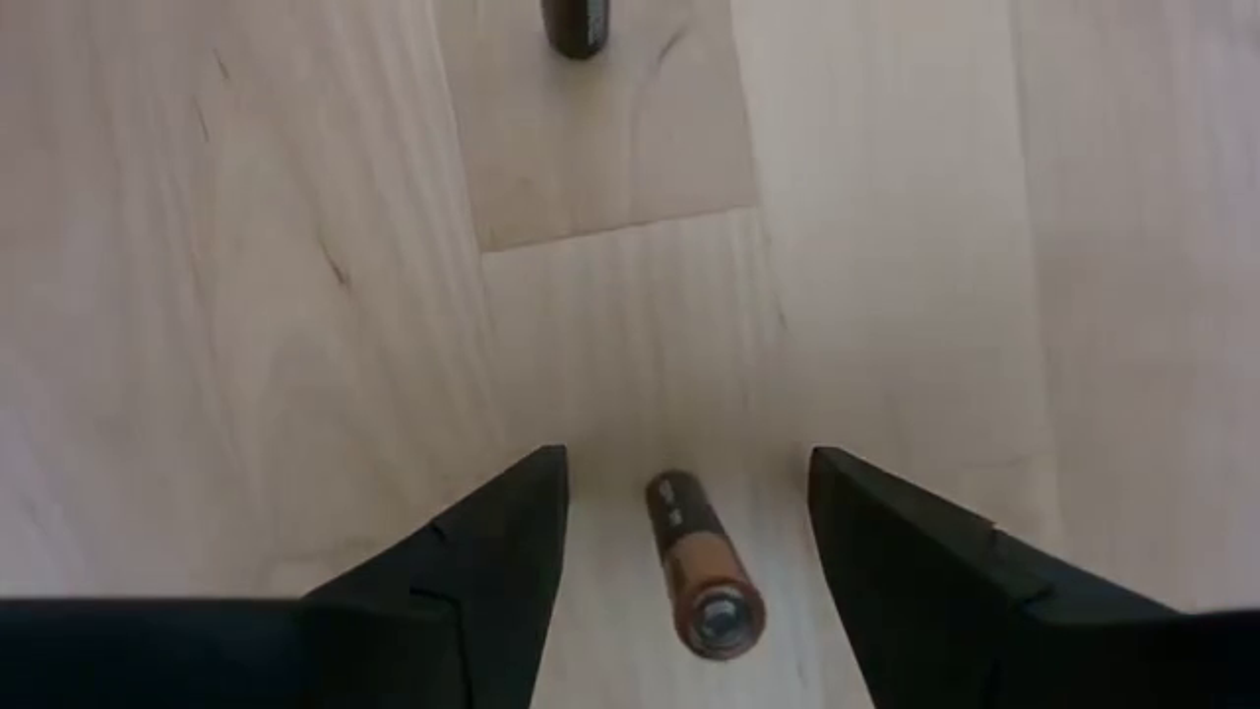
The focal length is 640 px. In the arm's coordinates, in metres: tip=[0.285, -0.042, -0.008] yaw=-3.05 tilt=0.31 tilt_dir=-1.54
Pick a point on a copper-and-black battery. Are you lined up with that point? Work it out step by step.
Copper-and-black battery: pixel (719, 607)
Spot straight below the gripper: (696, 467)
Gap right in the picture ≈ -0.003 m
Gap up in the picture ≈ -0.007 m
Picture right, in the arm's axes = (cos(yaw), sin(yaw)) = (cos(-3.05), sin(-3.05)) = (-0.996, -0.091)
Picture up, in the arm's axes = (-sin(yaw), cos(yaw)) = (0.091, -0.996)
Move = gap right × picture right + gap up × picture up = -0.003 × (-0.996, -0.091) + (-0.007) × (0.091, -0.996) = (0.002, 0.007) m
Target = tip + move = (0.285, -0.042) + (0.002, 0.007) = (0.287, -0.035) m
Distance to move = √(0.002² + 0.007²) = 0.007 m
Lined up (within 0.02 m)? 0.007 < 0.02, so yes
